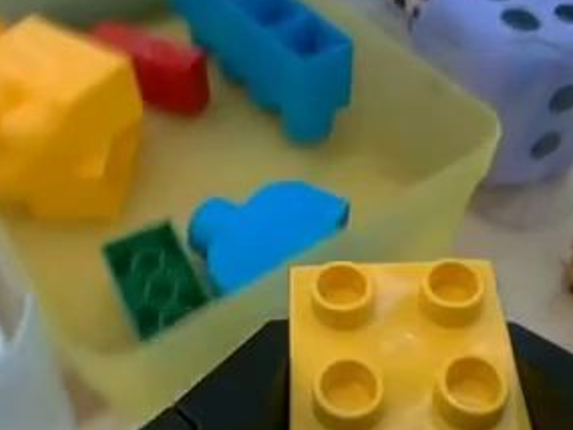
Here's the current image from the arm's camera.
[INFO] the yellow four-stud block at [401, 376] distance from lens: 86 millimeters.
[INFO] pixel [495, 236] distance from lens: 304 millimeters.
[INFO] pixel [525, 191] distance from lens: 322 millimeters.
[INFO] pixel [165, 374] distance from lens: 220 millimeters.
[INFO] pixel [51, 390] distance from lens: 257 millimeters.
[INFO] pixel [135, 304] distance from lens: 256 millimeters.
